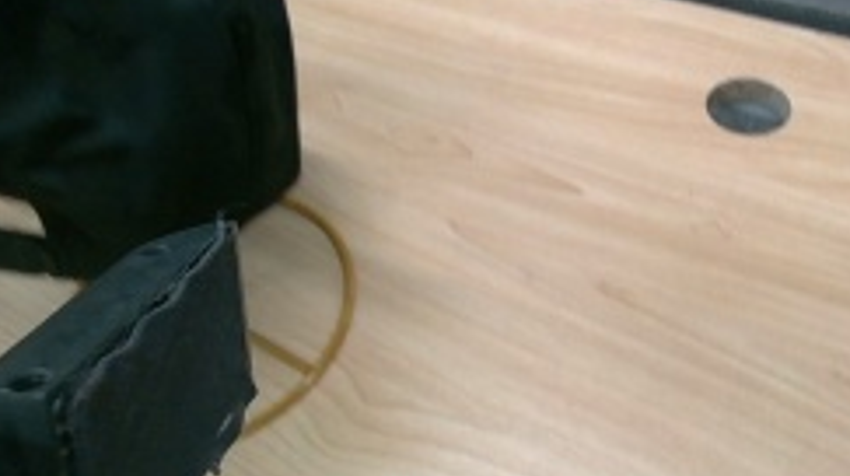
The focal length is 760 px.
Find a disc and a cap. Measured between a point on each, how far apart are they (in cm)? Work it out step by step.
Disc: at (750, 103), depth: about 47.0 cm
Cap: at (29, 12), depth: about 20.8 cm
Difference across the image: about 28.3 cm
Depth difference = 47.0 - 20.8 = 26.2 cm
Straight-line distance = sqrt(difference across the image^2 + depth difference^2) = sqrt(28.3^2 + 26.2^2) = 38.6 cm
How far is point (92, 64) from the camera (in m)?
0.219
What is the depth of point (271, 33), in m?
0.279
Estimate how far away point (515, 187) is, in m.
0.442
